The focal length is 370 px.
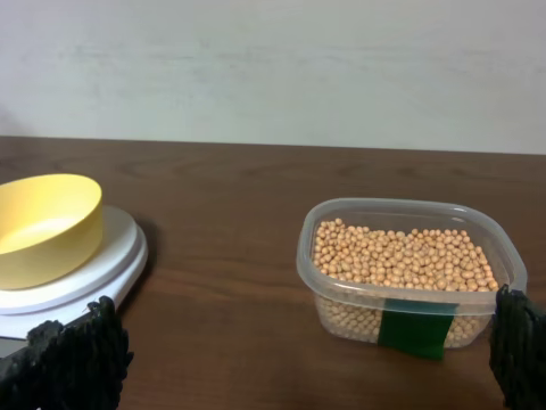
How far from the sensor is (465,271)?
10.64 inches

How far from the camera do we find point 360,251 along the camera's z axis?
0.952ft

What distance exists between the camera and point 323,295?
24.8 cm

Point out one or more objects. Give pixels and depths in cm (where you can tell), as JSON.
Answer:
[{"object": "beans", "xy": [405, 256], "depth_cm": 28.5}, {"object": "clear tub", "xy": [311, 264]}]

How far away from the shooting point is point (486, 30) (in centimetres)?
48.6

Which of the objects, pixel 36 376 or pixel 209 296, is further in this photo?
pixel 209 296

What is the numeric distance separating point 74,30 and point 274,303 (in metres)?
0.53

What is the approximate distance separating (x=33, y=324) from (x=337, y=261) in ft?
0.77

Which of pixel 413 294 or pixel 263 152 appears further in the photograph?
pixel 263 152

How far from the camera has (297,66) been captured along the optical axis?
55.5 centimetres

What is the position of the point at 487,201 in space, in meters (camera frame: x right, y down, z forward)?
(0.274, -0.005, 0.451)

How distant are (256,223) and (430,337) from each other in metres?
0.23

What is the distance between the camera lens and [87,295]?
310mm

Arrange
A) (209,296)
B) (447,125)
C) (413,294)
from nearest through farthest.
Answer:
1. (413,294)
2. (209,296)
3. (447,125)

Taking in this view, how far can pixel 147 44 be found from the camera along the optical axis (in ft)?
1.88

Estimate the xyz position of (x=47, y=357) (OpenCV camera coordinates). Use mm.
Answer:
(-45, 30, 76)

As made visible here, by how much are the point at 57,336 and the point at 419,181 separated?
1.620 ft

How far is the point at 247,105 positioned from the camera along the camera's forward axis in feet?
1.97
